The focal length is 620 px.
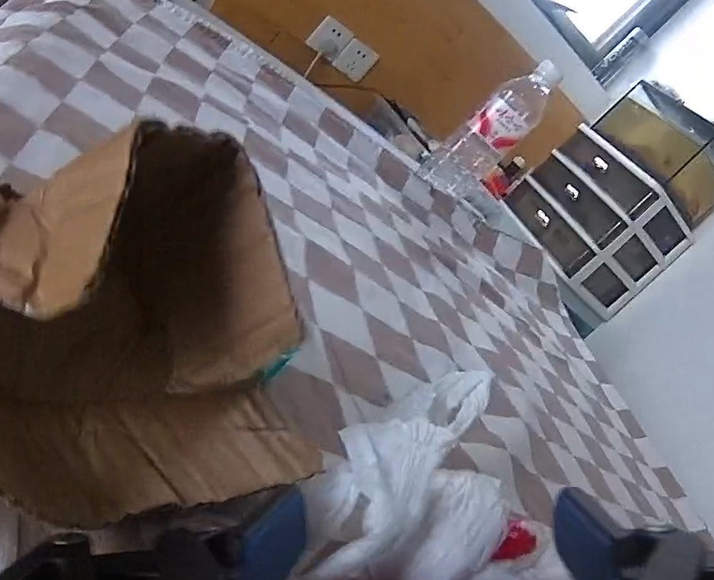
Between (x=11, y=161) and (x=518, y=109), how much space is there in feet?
1.826

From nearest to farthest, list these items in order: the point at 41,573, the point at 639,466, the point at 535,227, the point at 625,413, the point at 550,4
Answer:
the point at 41,573 < the point at 639,466 < the point at 625,413 < the point at 535,227 < the point at 550,4

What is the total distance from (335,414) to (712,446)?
108.4 cm

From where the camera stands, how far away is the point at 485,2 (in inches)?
54.45

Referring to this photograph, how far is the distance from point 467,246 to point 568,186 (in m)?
0.754

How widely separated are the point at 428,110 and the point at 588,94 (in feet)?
1.625

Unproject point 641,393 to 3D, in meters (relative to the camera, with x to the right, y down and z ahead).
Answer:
(0.600, 0.212, 1.192)

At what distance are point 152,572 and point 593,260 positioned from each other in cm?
122.8

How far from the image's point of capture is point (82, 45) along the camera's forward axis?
327 millimetres

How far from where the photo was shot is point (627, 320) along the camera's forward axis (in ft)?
4.248

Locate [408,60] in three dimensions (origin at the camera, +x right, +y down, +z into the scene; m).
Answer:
(0.112, -0.558, 1.420)

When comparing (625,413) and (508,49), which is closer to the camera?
(625,413)

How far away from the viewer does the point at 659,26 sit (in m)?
1.585

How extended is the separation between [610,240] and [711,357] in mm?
321

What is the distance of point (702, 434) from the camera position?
1.048 metres

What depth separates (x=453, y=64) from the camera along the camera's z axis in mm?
1455

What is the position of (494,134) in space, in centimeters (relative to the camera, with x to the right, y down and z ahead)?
(14.6, -17.2, 65.0)

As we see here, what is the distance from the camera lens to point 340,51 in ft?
4.471

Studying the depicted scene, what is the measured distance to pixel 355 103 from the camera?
144.7 cm

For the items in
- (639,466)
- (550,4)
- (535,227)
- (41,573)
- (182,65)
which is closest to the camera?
(41,573)

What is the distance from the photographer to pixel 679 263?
125.1cm

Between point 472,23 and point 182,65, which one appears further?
point 472,23
